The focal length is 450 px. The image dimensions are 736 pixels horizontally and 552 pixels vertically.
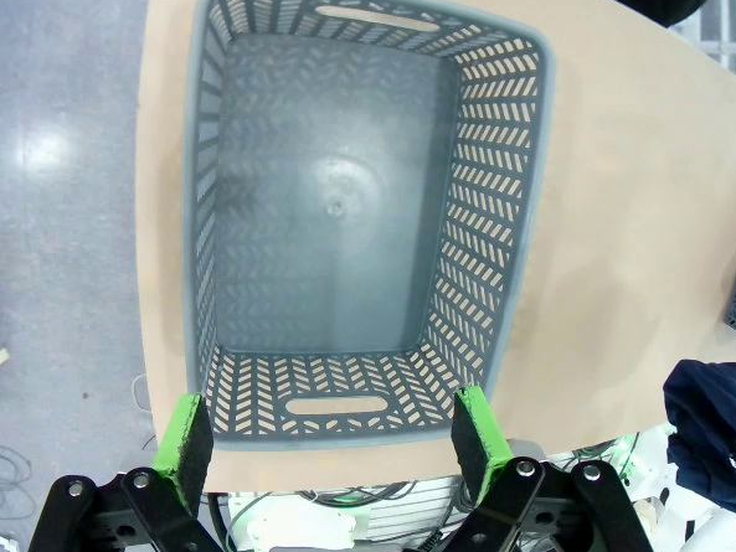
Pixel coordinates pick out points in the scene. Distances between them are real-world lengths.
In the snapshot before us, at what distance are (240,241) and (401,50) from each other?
21.0 cm

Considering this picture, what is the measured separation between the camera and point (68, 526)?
0.07 metres

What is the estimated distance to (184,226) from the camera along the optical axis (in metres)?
0.23

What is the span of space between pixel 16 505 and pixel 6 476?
0.18 metres

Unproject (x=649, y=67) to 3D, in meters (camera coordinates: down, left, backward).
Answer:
(-0.242, -0.330, -0.411)

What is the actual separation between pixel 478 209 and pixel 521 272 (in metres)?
0.07

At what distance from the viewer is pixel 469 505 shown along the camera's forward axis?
2.528ft

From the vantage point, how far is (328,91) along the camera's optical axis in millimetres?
341

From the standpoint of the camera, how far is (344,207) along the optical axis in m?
0.38

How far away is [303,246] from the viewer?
382mm

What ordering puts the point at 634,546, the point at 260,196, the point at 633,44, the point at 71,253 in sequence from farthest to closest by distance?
the point at 71,253 → the point at 633,44 → the point at 260,196 → the point at 634,546

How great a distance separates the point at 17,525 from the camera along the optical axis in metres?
1.34

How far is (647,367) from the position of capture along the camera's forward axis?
23.02 inches

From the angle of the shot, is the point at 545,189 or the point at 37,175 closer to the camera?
the point at 545,189

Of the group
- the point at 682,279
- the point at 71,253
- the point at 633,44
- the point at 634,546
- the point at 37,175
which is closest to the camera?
the point at 634,546

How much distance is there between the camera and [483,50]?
0.998 feet

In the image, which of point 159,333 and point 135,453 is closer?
point 159,333

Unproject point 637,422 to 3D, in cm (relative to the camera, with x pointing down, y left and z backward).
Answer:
(24.5, -45.3, -63.3)

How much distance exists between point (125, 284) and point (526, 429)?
1.14 m

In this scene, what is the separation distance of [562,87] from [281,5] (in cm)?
29.4

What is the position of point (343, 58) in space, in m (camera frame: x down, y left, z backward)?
(-0.175, 0.019, -0.334)

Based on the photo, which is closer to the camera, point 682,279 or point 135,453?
point 682,279

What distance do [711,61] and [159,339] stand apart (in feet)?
2.46
